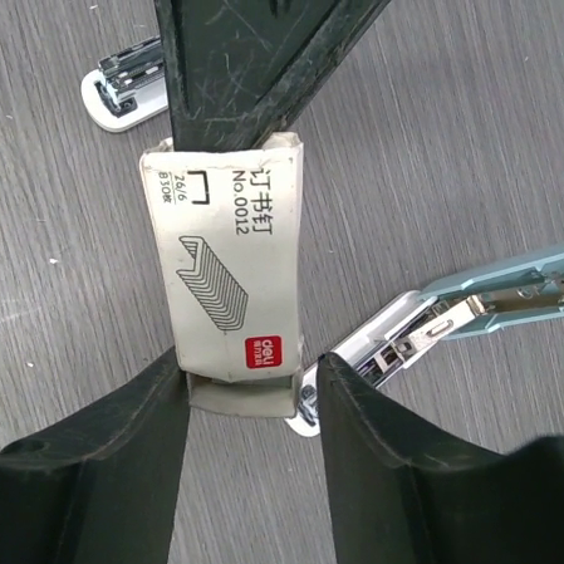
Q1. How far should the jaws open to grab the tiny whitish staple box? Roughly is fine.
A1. About 3 cm

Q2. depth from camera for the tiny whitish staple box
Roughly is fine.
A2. About 10 cm

